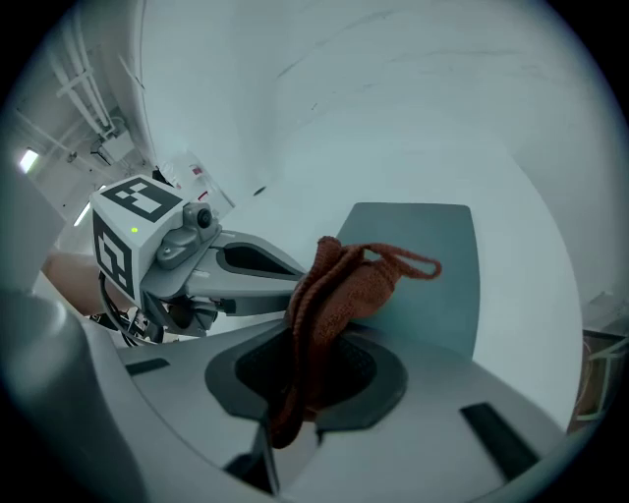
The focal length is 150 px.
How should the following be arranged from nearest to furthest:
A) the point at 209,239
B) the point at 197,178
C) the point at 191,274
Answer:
the point at 191,274 → the point at 209,239 → the point at 197,178

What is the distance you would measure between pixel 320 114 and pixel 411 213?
0.378 metres

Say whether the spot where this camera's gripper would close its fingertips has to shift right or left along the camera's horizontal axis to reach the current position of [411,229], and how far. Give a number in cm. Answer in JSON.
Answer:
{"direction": "right", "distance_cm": 11.1}

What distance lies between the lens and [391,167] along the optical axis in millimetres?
262

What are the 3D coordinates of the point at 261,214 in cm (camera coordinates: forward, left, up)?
(40.2, 15.0, 9.3)

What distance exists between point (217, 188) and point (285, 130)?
1.096 meters

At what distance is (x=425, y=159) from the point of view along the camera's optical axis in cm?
23.3

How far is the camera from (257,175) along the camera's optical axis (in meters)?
0.699

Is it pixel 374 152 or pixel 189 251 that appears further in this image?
pixel 374 152

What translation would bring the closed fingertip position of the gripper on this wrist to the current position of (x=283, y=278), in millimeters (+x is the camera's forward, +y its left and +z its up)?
(18, 20, 26)

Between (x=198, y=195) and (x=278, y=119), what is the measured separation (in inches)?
45.83

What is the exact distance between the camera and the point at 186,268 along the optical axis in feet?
0.301

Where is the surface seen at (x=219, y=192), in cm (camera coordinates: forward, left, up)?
(117.7, 87.1, 50.7)

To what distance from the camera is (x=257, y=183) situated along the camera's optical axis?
2.477 feet

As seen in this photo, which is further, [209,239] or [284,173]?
[284,173]

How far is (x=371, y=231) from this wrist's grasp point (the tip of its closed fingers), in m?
0.121

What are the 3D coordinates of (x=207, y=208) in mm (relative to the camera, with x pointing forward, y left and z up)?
(117, 98, 36)

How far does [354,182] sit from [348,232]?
15.7 centimetres

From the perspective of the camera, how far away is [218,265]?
0.358 ft

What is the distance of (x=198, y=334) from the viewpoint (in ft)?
0.416

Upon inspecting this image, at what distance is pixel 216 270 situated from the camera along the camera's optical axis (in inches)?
4.13

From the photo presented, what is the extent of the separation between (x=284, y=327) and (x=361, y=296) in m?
0.048

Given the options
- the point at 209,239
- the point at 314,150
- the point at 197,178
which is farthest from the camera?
the point at 197,178

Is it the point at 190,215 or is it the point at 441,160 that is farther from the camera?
the point at 441,160

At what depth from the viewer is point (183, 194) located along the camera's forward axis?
1.011 metres

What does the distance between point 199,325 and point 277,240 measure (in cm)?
18.8

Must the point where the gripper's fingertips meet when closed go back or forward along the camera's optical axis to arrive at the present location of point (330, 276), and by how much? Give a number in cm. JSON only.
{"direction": "back", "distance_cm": 2.0}
